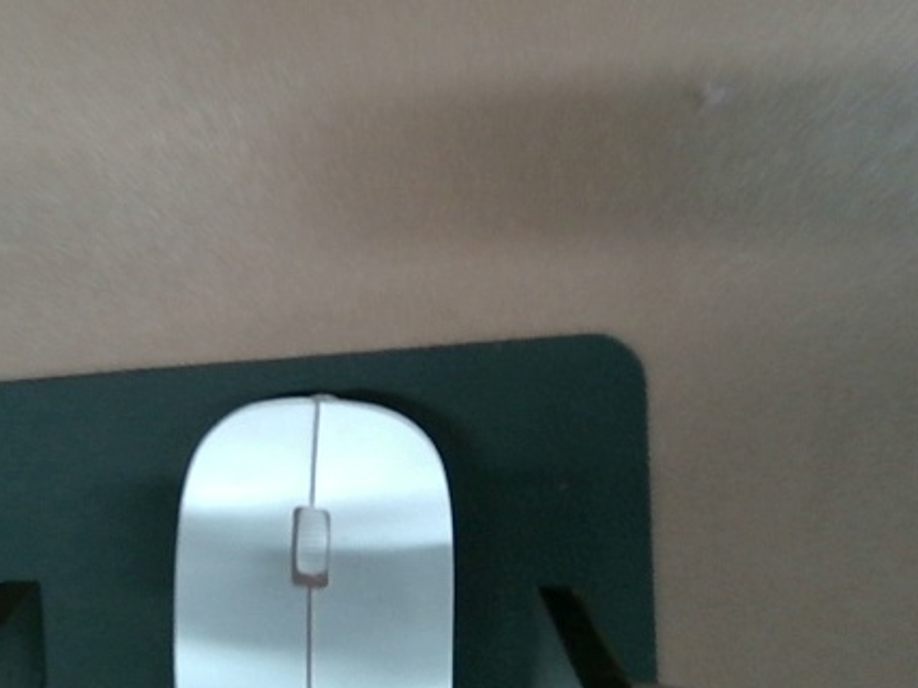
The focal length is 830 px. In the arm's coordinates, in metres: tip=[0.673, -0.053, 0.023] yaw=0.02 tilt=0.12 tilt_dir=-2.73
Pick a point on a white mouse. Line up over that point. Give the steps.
White mouse: at (316, 609)
Going straight down, the gripper lands at: (288, 626)
Offset right in the picture ≈ 0.006 m
Offset up in the picture ≈ 0.004 m
Picture right, in the arm's axes = (cos(yaw), sin(yaw)) = (cos(0.02), sin(0.02)) = (1.000, 0.020)
Picture up, in the arm's axes = (-sin(yaw), cos(yaw)) = (-0.020, 1.000)
Move = offset right × picture right + offset up × picture up = 0.006 × (1.000, 0.020) + 0.004 × (-0.020, 1.000) = (0.006, 0.004) m
Goal = tip + move = (0.673, -0.053) + (0.006, 0.004) = (0.679, -0.049) m
Length of the move = √(0.006² + 0.004²) = 0.007 m
Lined up before the move (within 0.02 m)? 0.007 < 0.02, so yes
